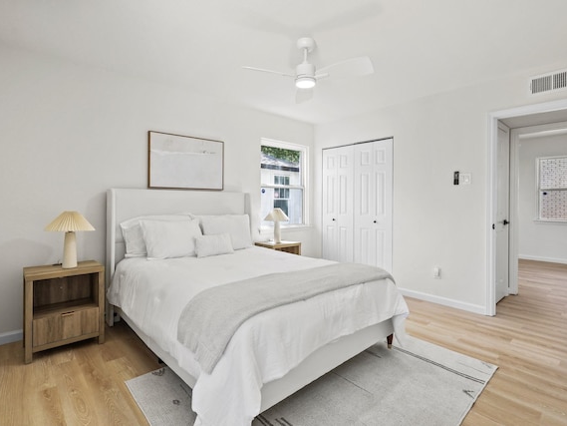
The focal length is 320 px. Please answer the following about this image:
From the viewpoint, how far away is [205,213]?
378 cm

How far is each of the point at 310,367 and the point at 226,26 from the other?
2.44 meters

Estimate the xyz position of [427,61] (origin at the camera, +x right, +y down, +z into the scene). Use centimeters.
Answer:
(133, -140, 298)

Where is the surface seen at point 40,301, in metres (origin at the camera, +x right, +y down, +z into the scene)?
(-2.12, 0.77, 2.70)

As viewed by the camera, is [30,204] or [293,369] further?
[30,204]

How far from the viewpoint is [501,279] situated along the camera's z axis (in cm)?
406

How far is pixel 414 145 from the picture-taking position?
4084 millimetres

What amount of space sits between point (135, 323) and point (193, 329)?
1093 mm

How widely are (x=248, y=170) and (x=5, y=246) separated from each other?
273cm

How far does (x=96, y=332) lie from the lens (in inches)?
103

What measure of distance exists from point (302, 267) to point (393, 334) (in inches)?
38.3

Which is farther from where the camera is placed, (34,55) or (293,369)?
(34,55)

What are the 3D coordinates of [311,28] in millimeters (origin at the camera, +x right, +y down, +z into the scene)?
(205, -1369, 2359)

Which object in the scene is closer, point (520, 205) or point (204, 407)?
point (204, 407)

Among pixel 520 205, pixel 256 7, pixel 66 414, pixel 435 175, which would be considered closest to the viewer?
pixel 66 414

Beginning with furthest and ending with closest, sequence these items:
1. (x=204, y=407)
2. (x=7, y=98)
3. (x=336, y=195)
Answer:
(x=336, y=195) → (x=7, y=98) → (x=204, y=407)

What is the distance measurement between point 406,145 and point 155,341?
3.64 meters

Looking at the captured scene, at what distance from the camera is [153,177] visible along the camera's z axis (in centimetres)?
344

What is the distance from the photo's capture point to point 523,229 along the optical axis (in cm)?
679

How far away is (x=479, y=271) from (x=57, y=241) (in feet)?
14.2

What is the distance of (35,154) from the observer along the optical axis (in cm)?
274

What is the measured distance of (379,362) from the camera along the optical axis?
245 centimetres

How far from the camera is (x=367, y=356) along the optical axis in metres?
2.54
